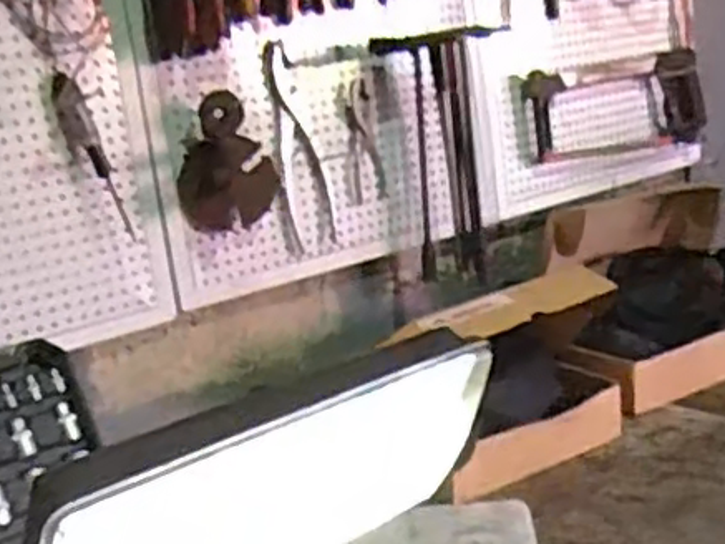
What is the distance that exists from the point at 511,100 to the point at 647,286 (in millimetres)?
349

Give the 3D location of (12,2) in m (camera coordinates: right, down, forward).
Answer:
(-0.350, -0.270, 0.961)

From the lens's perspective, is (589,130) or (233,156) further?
(589,130)

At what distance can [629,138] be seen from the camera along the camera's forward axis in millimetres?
1516

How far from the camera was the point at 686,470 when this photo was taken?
109.9cm

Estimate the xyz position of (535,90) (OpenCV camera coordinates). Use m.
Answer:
(0.241, -0.254, 1.369)

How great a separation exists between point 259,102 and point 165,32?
143mm

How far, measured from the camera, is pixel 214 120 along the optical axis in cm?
105.7

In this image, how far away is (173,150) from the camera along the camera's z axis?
1083 mm

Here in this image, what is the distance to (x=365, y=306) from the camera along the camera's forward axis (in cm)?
129.1

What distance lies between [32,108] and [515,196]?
690 mm

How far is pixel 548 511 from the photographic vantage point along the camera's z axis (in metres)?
1.046

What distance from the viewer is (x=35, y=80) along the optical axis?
0.985 meters

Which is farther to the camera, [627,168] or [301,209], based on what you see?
[627,168]

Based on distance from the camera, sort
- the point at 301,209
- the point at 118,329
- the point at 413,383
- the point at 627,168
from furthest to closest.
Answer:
the point at 627,168
the point at 301,209
the point at 118,329
the point at 413,383

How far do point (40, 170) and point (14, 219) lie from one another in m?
0.058

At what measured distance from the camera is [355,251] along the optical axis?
1234 mm

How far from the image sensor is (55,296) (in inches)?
39.52

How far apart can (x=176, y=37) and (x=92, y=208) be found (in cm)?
20.3

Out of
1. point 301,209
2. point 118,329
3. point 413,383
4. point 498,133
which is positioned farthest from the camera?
point 498,133

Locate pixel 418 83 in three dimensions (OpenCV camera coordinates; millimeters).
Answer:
(71, -238, 1232)

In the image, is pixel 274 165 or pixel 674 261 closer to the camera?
pixel 274 165

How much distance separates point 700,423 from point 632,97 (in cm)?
55.2
